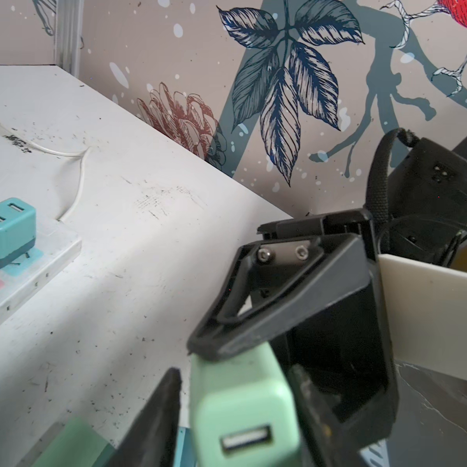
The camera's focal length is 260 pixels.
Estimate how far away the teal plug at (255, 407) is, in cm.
6.1
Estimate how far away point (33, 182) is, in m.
0.36
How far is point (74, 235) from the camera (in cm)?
29.6
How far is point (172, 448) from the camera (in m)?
0.06
